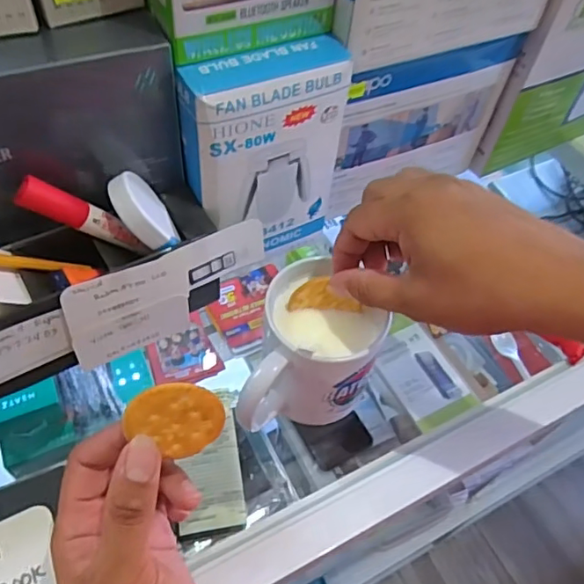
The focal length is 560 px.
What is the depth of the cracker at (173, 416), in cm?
27.8
